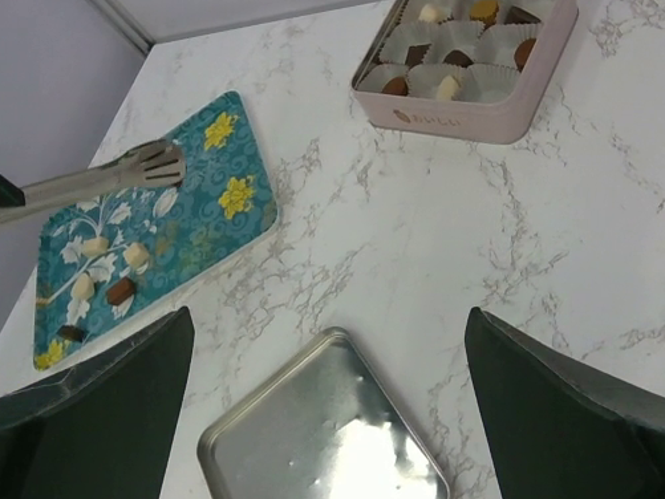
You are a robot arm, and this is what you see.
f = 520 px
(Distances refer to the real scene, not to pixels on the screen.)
dist the point at (x=189, y=93) to the point at (x=242, y=17) - 6.4 inches
the point at (x=551, y=353) camera distance - 4.2 inches
direct distance the point at (x=449, y=418)–the point at (x=60, y=465) - 14.4 inches
lens-to-point at (x=60, y=465) distance - 3.1 inches
3D dist the point at (x=551, y=353) to the point at (x=478, y=113) - 15.7 inches
depth at the point at (x=478, y=113) - 18.4 inches
the point at (x=242, y=17) distance from lens - 33.1 inches
extra camera distance the point at (x=454, y=24) compared to the point at (x=449, y=418) - 5.9 inches
